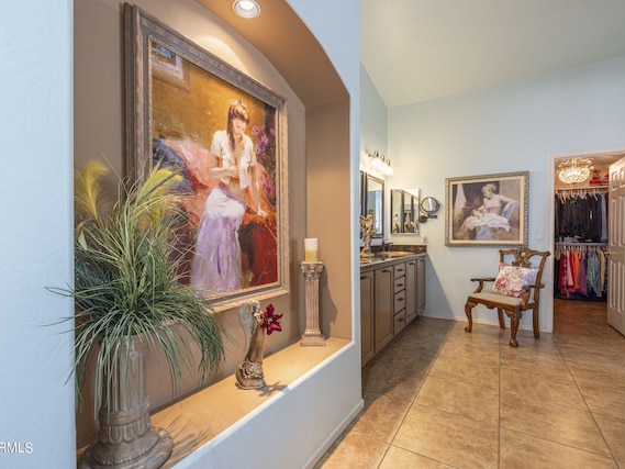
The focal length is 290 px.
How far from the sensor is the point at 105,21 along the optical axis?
3.37 ft

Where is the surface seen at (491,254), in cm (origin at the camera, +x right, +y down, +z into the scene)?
(237, 26, 391)

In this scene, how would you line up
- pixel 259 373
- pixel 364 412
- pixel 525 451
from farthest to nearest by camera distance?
pixel 364 412
pixel 525 451
pixel 259 373

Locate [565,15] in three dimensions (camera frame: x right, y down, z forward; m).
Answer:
(2.32, -2.01, 2.73)

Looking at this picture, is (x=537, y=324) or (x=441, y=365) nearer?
(x=441, y=365)

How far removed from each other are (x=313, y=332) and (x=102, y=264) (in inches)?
52.3

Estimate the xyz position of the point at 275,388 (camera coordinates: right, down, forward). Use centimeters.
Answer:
(-17, 71, 133)

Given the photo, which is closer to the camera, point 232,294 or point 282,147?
point 232,294

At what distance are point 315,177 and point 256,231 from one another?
0.67 metres

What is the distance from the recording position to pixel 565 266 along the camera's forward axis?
5.41 metres

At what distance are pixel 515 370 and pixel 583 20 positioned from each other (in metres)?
3.30

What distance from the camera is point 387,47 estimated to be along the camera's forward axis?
3.18 m

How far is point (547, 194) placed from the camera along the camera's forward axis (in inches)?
142

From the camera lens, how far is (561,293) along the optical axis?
555 cm

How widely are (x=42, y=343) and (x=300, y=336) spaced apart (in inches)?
62.1

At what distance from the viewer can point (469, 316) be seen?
3.62m

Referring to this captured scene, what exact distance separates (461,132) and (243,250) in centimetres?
381

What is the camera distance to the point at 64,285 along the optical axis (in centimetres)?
66

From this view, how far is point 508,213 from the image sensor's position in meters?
3.83

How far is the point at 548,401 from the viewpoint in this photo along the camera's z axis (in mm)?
2127

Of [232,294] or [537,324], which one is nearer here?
[232,294]

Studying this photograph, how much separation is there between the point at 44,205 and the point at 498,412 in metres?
2.62

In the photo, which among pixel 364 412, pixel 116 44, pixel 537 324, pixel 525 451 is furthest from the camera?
pixel 537 324
